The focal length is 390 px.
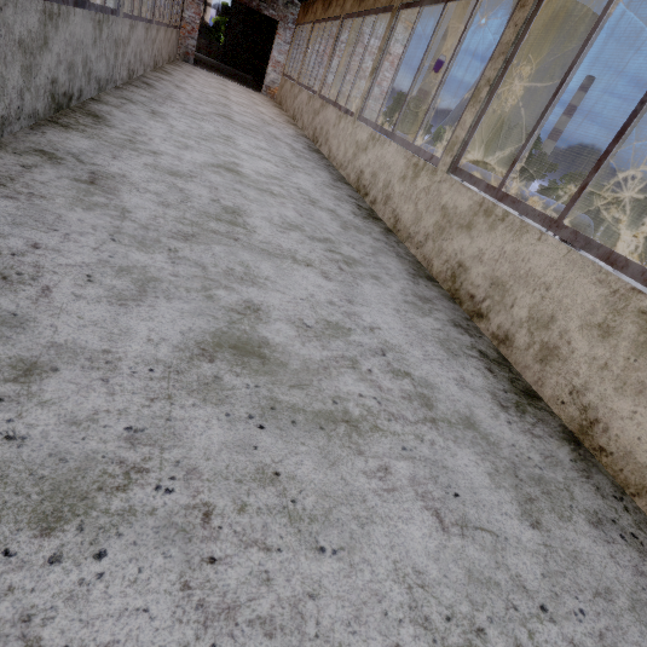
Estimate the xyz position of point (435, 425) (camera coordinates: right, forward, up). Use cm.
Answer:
(52, 177, -47)

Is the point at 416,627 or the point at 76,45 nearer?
the point at 416,627

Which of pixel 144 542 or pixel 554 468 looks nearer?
pixel 144 542

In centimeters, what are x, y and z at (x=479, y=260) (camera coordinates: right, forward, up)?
(127, 315, 50)

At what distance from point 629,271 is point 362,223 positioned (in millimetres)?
2690

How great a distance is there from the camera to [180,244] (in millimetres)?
2325

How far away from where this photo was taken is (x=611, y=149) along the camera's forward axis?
2349 millimetres

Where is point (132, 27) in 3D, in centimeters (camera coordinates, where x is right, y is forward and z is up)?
(-283, 594, 439)

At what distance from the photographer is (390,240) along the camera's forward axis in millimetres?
4191

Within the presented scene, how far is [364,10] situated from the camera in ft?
23.0

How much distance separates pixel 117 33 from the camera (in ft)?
17.0

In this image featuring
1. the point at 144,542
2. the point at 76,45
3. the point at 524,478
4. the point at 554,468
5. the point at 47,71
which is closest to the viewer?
the point at 144,542

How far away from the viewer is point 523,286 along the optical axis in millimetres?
2703

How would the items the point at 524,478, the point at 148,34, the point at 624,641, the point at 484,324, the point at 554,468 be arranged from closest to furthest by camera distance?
the point at 624,641 → the point at 524,478 → the point at 554,468 → the point at 484,324 → the point at 148,34

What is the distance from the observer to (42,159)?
262cm

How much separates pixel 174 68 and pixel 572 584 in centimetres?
1289

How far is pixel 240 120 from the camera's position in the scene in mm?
7261

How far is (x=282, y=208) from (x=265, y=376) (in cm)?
245

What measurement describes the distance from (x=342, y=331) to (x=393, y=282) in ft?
3.74

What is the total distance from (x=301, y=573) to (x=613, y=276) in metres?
2.23

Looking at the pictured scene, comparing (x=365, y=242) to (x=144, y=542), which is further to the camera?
(x=365, y=242)

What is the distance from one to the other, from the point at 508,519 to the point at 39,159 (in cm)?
335

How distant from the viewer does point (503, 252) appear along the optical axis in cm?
293
